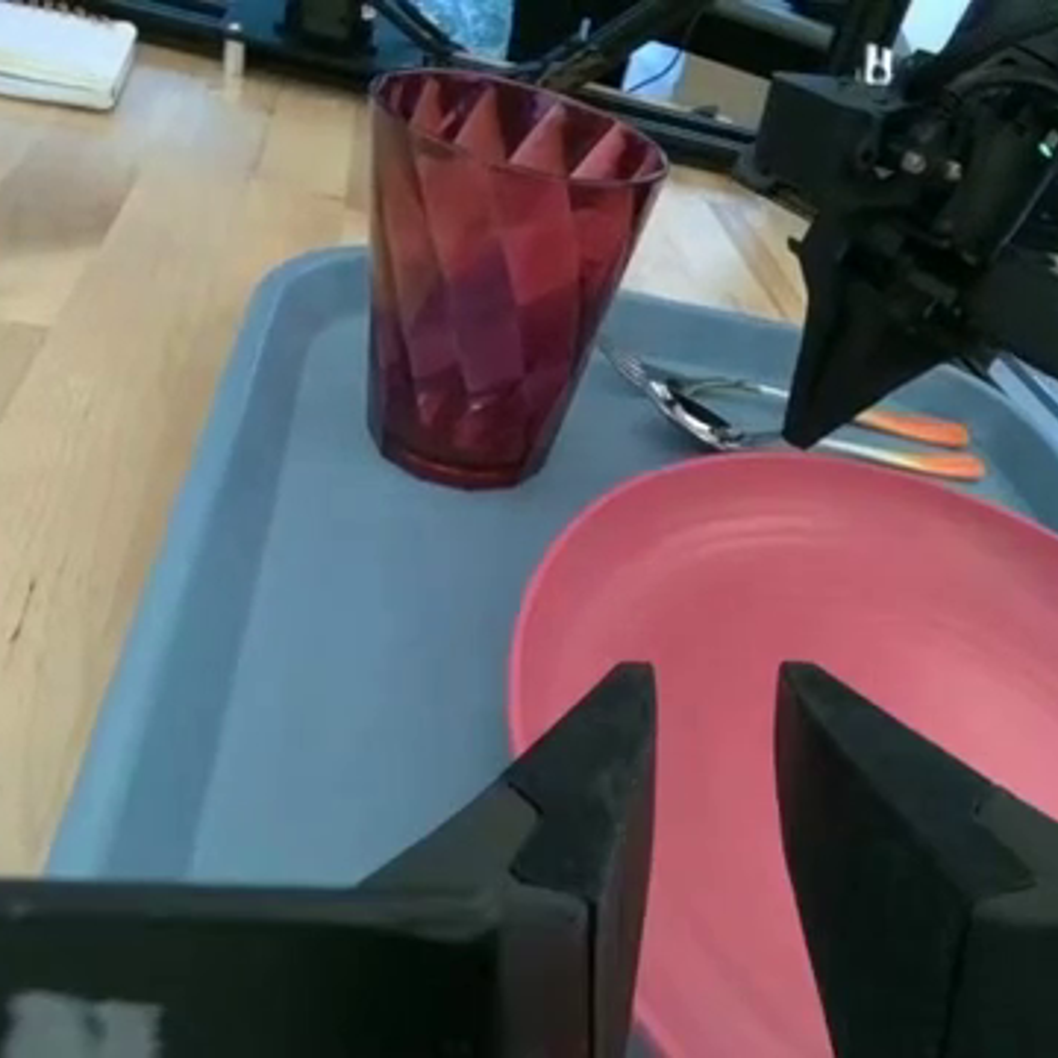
How long do you think the cup is?
Answer: About 134mm.
How wide must the gripper open to fit around the cup?
Answer: About 77mm.
please estimate depth for the plate
Answer: About 332mm.
Which object has the greater depth, the fork at pixel (918, 427) or the cup?
Answer: The fork.
